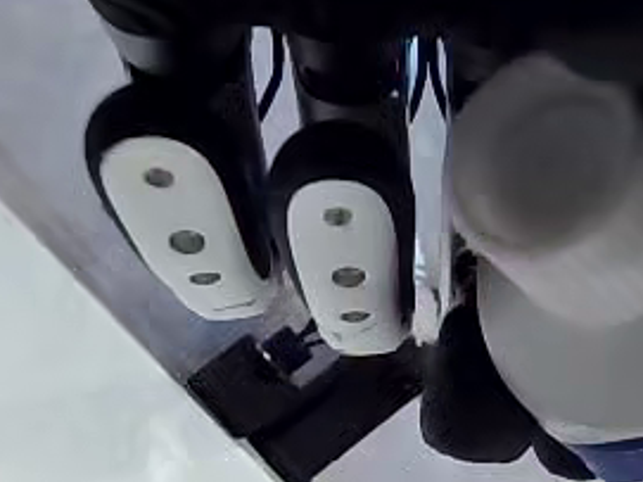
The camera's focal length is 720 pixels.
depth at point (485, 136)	7.4 cm
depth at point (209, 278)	12.3 cm
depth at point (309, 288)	12.0 cm
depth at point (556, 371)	8.2 cm
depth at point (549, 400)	8.5 cm
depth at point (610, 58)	6.0 cm
